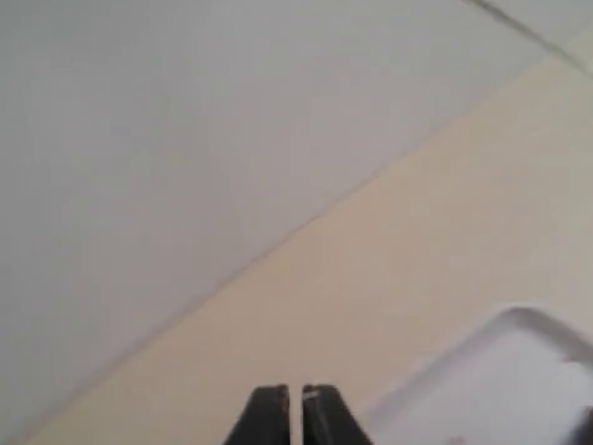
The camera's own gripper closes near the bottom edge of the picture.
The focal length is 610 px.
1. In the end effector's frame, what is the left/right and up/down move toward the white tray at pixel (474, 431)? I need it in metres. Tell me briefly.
It's 0.116 meters right and 0.162 meters down.
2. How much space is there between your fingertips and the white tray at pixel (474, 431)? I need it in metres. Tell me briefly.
Distance is 0.302 meters.
